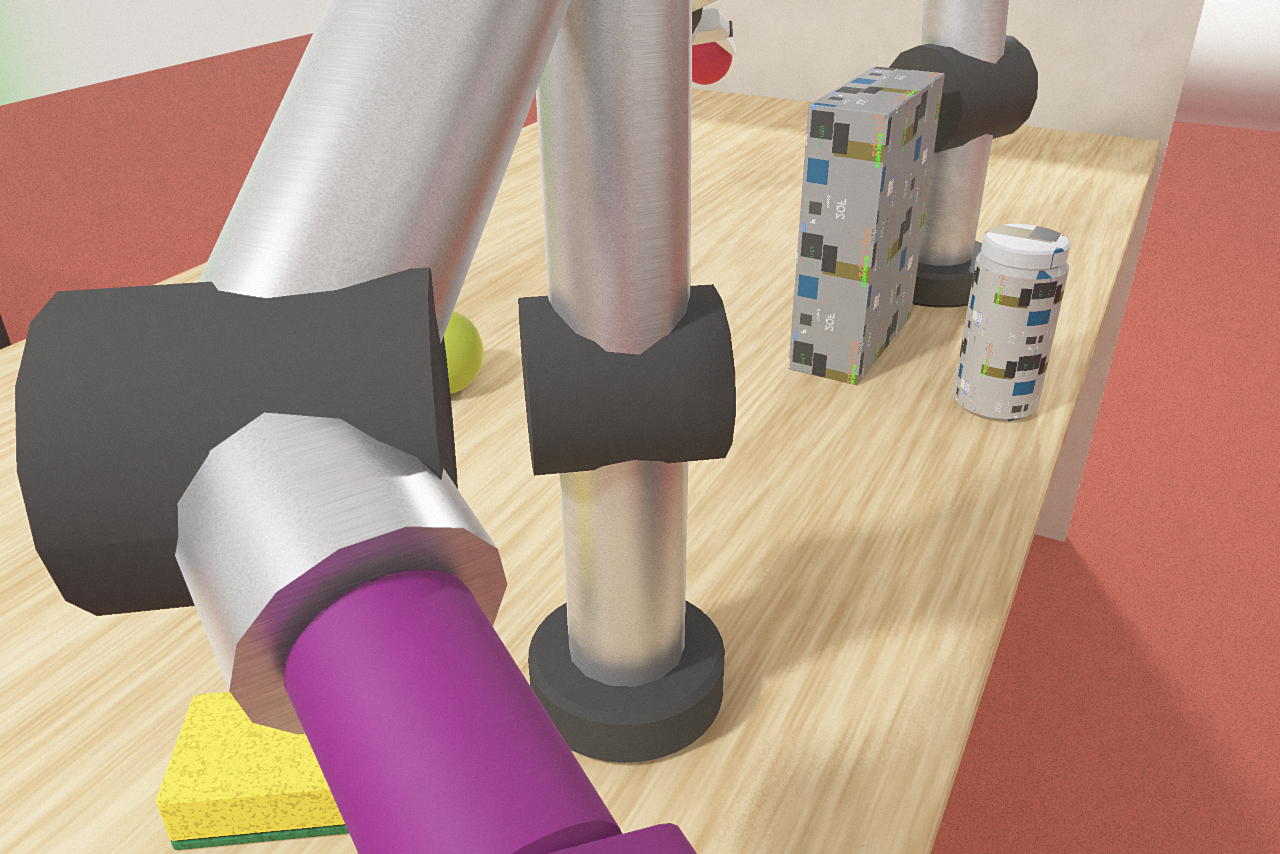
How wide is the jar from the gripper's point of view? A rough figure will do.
65 mm
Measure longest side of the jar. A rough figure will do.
152 mm
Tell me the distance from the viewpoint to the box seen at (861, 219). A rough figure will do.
804 mm
